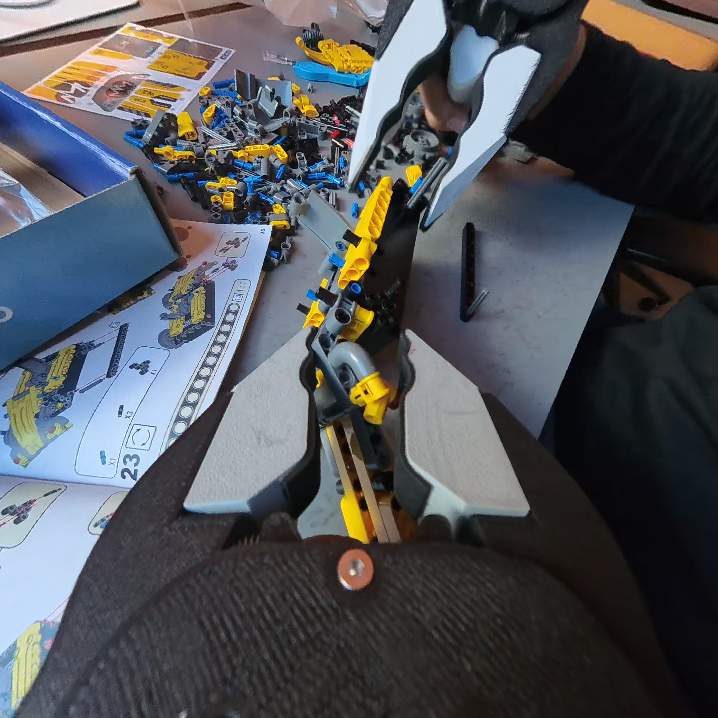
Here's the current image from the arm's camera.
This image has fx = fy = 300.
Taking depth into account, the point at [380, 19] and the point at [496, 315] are 50.9 cm apart.
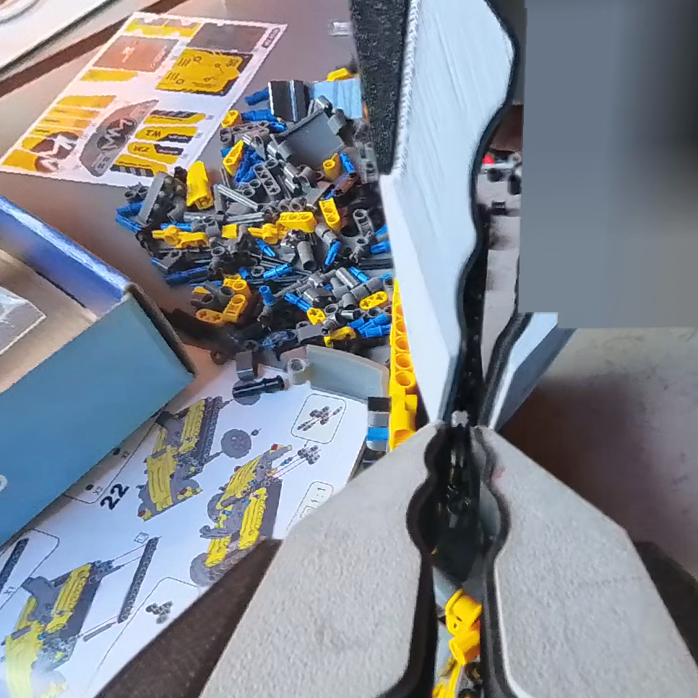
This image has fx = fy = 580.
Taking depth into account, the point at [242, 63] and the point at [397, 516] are 46.1 cm apart.
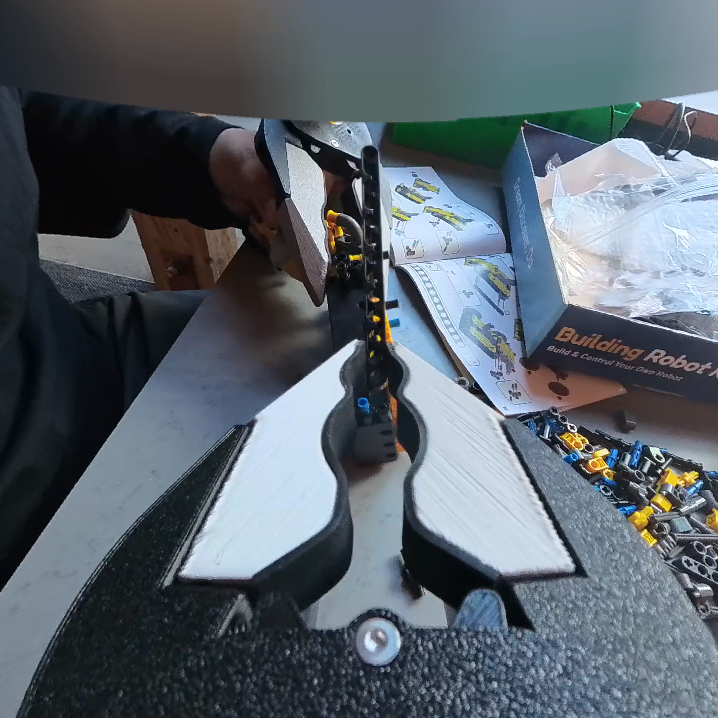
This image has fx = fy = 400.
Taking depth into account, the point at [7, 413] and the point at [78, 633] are 24.2 cm apart.
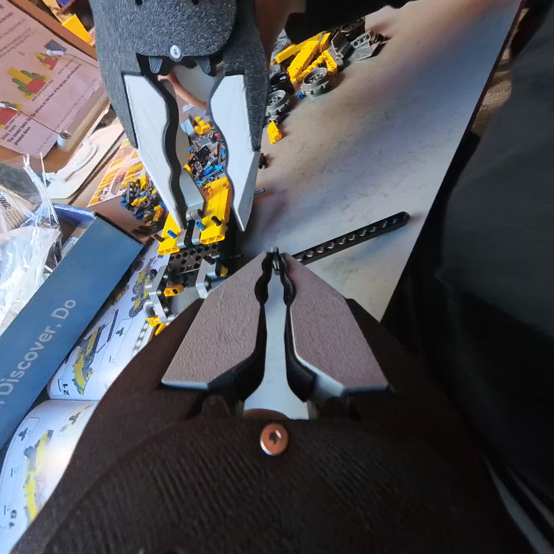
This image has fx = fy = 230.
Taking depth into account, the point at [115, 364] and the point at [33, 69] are 55.0 cm apart.
